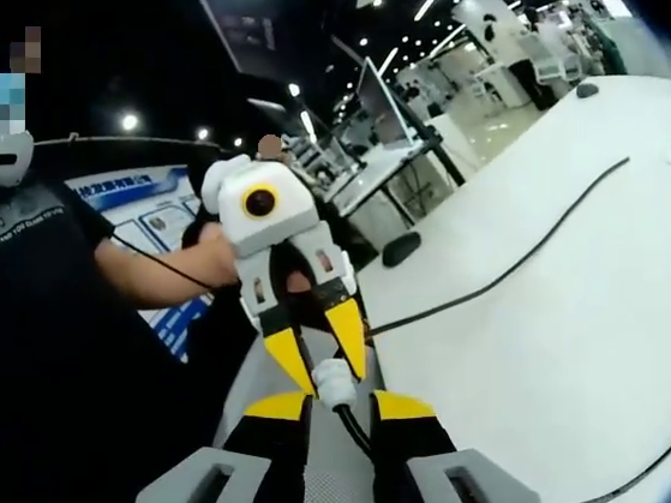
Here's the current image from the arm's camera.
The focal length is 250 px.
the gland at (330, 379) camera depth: 11.4 centimetres
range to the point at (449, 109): 433.1 centimetres
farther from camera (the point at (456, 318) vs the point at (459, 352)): The point at (456, 318)
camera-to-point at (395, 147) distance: 67.8 centimetres
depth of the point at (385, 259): 53.7 centimetres
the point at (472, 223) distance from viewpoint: 42.5 centimetres
